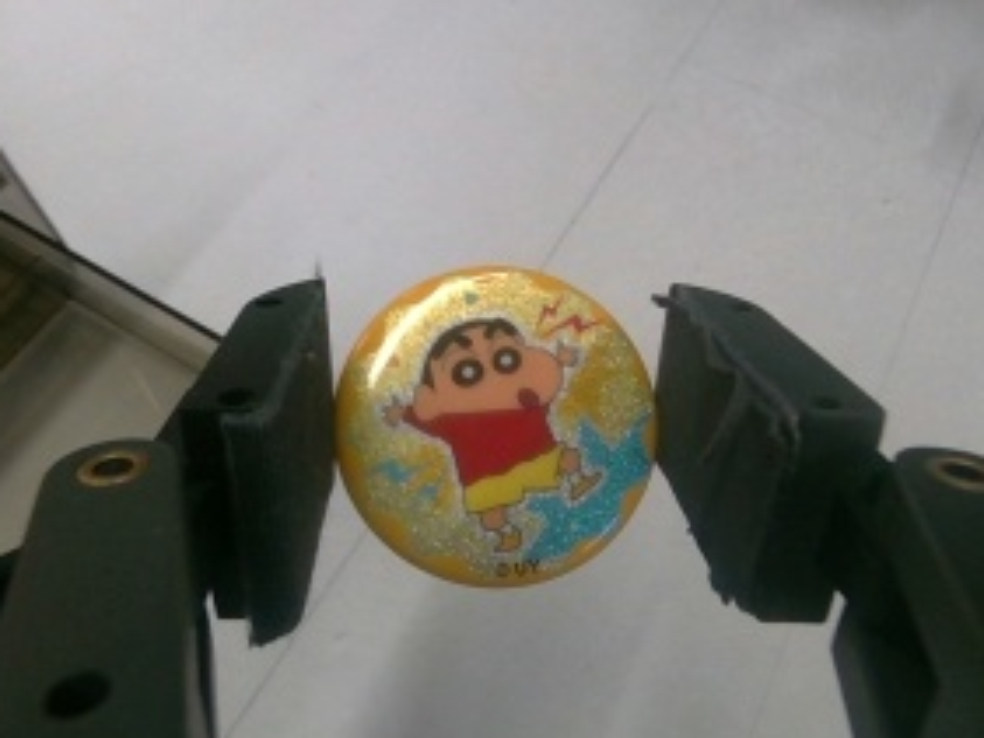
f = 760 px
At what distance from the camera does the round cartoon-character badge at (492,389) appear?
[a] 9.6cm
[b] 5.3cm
a
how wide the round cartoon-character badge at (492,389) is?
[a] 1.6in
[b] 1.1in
a
